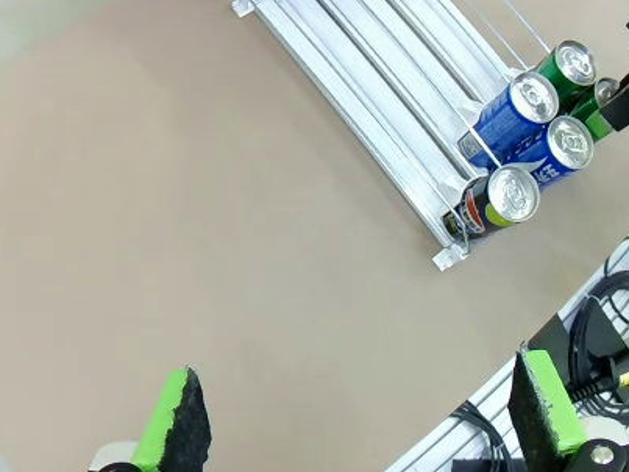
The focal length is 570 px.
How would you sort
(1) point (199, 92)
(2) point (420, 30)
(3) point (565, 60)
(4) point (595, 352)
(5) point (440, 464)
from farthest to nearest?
(4) point (595, 352) → (5) point (440, 464) → (2) point (420, 30) → (1) point (199, 92) → (3) point (565, 60)

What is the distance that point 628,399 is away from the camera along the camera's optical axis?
73.9 cm

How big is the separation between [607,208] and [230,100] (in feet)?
1.553

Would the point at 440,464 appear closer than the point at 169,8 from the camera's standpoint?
No

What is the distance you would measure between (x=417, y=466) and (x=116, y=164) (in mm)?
521

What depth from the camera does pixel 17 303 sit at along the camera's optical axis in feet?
1.696

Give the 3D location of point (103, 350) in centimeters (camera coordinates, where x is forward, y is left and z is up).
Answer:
(52.3, 20.7, -11.4)

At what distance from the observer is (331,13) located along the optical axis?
0.626 metres

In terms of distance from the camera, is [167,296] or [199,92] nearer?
[167,296]

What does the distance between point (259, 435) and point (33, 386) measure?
232 mm

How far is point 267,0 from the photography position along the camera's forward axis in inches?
24.18

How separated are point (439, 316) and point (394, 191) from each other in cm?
14.1

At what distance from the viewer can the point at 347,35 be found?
24.52 inches

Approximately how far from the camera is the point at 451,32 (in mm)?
645

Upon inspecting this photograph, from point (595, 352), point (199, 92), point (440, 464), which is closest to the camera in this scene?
point (199, 92)

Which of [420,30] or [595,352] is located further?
[595,352]

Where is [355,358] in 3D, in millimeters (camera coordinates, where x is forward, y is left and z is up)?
(560, -41, -123)

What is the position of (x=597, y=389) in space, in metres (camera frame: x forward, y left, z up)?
(0.711, -0.397, -0.219)

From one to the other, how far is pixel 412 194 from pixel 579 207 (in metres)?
0.221

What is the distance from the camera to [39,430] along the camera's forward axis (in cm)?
49.8

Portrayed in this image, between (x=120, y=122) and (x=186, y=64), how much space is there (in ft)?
0.316

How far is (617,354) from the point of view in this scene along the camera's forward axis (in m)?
0.746

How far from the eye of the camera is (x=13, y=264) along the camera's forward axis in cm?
52.3
